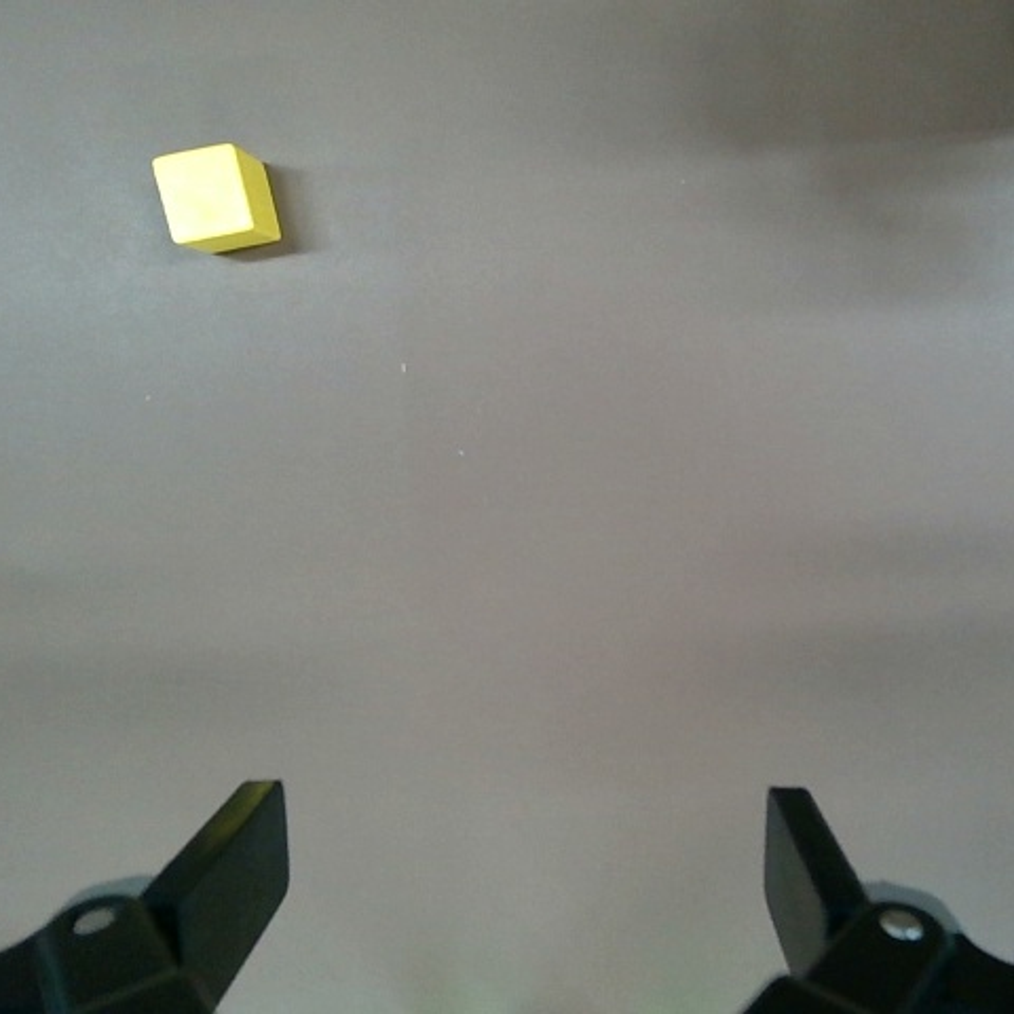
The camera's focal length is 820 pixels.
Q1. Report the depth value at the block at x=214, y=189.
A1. Its depth is about 47.0 cm.

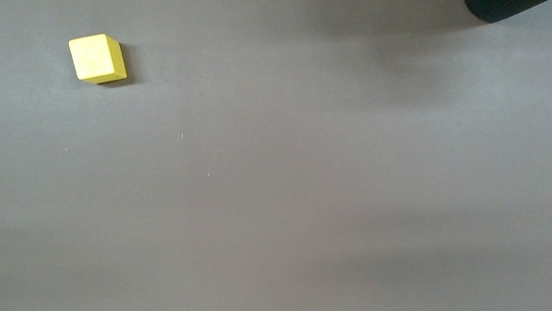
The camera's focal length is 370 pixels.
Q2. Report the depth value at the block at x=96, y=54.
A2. Its depth is about 47.1 cm.

